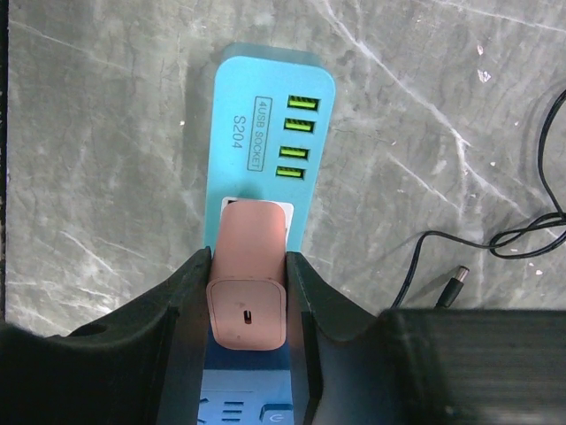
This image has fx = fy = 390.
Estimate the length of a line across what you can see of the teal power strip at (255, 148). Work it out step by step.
Real span ≈ 4.8 cm
Edge pixels: (211, 144), (321, 154)
Span in the image = √((321 − 211)² + (154 − 144)²) = 110 px
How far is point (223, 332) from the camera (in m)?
0.141
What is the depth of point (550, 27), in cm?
17.2
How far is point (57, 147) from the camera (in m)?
0.193
